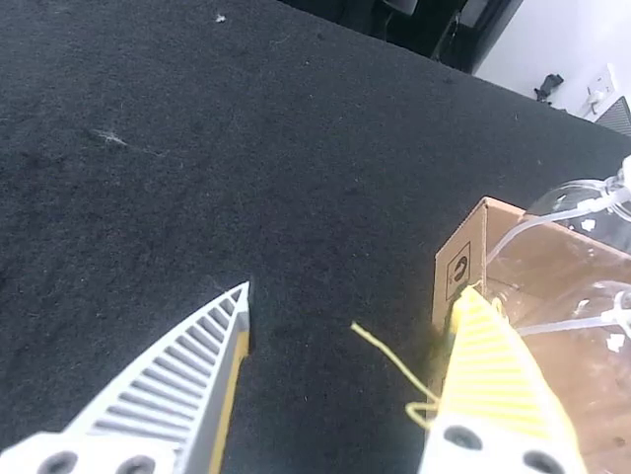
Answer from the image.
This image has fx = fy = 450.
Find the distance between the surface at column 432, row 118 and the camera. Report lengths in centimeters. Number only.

32.4

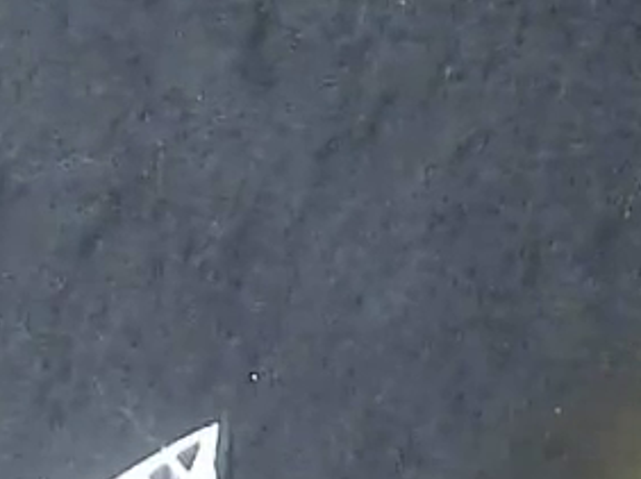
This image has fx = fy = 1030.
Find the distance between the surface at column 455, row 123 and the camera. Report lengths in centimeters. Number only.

20.5

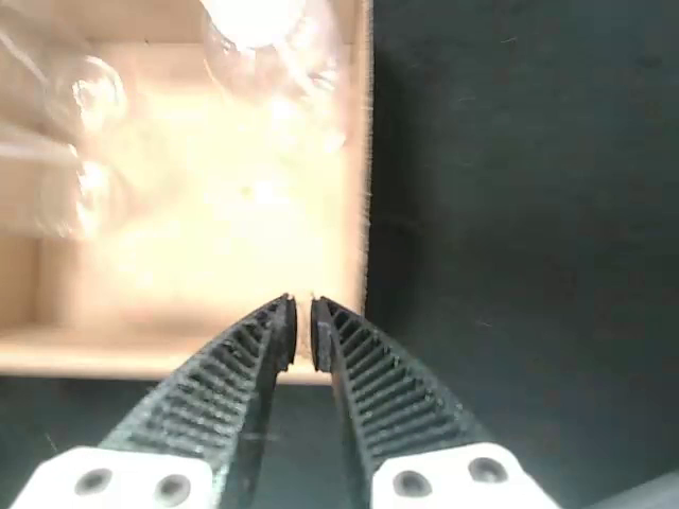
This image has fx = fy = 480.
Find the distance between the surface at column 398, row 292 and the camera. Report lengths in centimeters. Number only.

22.8

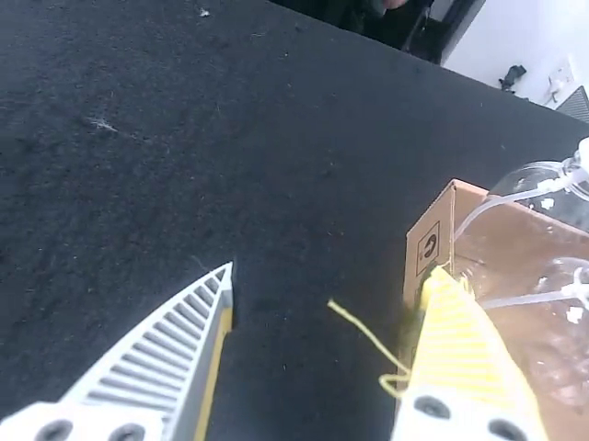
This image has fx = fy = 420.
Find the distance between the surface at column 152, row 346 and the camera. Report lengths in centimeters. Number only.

9.2

